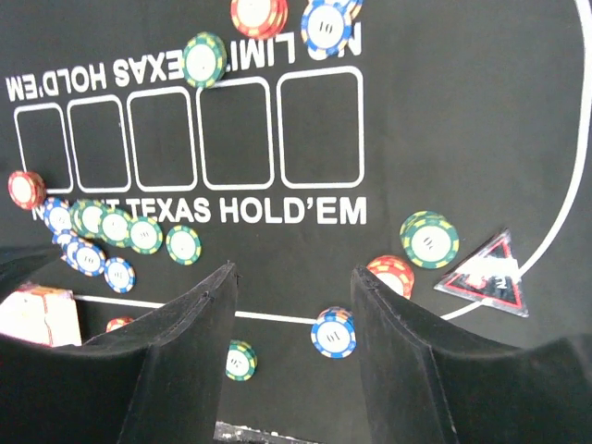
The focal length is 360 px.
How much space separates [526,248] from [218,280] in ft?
0.82

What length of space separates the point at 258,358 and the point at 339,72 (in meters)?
0.28

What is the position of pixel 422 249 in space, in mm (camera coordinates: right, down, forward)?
(98, 18, 282)

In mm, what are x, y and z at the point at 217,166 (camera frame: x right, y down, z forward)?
(-73, -55, 337)

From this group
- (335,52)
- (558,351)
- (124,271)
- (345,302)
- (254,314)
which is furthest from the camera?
(124,271)

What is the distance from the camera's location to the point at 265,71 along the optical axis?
0.31 m

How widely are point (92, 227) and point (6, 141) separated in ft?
0.51

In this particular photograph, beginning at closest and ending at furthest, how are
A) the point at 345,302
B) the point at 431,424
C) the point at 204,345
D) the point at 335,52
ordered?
the point at 431,424, the point at 204,345, the point at 335,52, the point at 345,302

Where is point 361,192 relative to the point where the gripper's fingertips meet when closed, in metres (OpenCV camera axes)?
(0.055, -0.047, 0.152)

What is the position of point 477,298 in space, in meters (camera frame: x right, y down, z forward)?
(0.142, 0.057, 0.282)

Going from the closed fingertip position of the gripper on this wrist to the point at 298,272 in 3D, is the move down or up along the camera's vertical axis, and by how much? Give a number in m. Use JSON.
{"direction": "down", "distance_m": 0.023}

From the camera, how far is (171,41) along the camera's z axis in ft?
1.07

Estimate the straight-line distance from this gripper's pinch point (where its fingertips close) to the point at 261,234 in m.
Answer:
0.19

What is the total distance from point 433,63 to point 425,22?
29 mm

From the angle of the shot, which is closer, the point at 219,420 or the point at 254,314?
the point at 254,314

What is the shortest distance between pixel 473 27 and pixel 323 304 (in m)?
0.25

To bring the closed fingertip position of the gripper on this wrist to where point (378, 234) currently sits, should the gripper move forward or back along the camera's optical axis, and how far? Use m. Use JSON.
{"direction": "forward", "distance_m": 0.155}

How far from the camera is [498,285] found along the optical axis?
0.905 ft

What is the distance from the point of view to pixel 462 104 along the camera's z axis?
266 millimetres

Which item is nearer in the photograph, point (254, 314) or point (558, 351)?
point (558, 351)

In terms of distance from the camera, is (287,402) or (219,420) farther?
(219,420)

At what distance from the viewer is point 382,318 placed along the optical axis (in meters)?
0.09

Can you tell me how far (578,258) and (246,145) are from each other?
27.6 cm

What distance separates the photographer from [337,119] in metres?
0.30

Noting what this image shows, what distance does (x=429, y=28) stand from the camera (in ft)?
0.86

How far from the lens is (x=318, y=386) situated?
0.35 m

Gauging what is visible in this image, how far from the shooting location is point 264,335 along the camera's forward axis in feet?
1.18
